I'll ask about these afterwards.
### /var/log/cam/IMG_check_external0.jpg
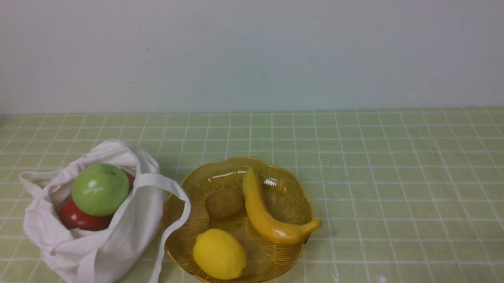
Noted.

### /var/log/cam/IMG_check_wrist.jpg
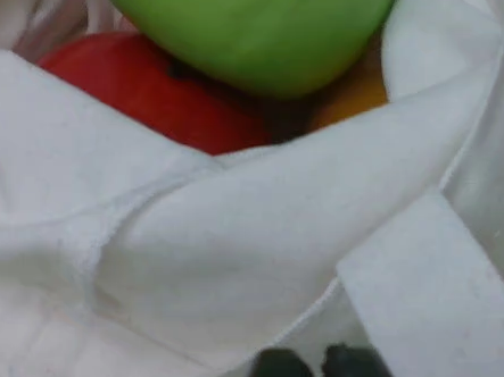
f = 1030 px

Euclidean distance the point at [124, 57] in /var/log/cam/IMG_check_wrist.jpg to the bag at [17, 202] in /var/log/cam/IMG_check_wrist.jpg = 74 mm
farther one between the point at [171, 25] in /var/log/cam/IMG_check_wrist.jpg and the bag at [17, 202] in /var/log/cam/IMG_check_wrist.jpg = the point at [171, 25] in /var/log/cam/IMG_check_wrist.jpg
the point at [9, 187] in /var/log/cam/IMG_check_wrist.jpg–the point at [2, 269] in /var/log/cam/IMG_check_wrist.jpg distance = 17 mm
